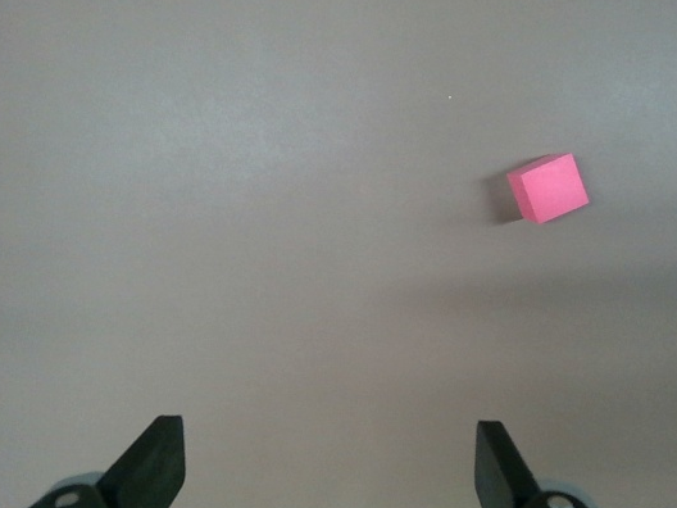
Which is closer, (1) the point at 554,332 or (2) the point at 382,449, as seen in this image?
(1) the point at 554,332

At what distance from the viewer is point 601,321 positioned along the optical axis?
611 millimetres

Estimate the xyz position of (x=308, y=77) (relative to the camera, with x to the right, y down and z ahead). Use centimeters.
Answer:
(-3.5, -20.9, 59.3)

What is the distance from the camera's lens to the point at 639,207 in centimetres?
58.4

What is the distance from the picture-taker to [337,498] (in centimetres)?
68.7

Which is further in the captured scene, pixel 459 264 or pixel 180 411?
pixel 180 411

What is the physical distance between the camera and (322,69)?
0.590 meters

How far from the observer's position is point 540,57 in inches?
22.25

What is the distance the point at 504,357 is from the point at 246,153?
41.6 centimetres

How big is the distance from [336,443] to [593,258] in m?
0.412

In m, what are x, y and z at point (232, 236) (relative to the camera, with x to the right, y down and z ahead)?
(-0.133, -0.022, 0.635)

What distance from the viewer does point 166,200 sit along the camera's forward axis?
2.083 ft

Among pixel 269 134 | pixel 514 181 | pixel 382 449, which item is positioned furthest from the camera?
pixel 382 449

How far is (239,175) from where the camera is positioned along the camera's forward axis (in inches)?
24.44

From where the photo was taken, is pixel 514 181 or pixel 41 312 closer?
pixel 514 181

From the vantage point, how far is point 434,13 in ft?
1.863

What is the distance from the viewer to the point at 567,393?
632 millimetres

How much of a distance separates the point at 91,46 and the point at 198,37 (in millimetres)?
131

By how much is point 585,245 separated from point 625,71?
207 millimetres

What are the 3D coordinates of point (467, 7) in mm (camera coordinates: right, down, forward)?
(148, -283, 563)

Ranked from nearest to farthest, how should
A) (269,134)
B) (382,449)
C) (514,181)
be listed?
(514,181) < (269,134) < (382,449)

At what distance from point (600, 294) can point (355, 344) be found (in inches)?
12.45

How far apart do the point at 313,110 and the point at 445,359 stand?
354mm
